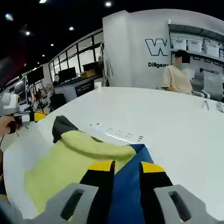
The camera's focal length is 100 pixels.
From where the camera is, is the surface at [204, 119] the more distant one compared to the white table located at [193, 135]? Reply YES or NO.
=> YES
When you look at this picture and think about how far things are from the camera, which would you say is nearer, the surface at [187, 86] or the surface at [93, 42]?
=> surface at [187, 86]
Ranking the surface at [69, 61] and the surface at [113, 131] by distance from the camera, which comes out farther?
=> surface at [69, 61]
How far back from the lens is the surface at [135, 62] (inches)?
=> 89.3
how far is it the surface at [135, 62] to the surface at [113, 131]
(in inches)
=> 94.6
the depth at the surface at [83, 164] (inches)?
=> 10.0
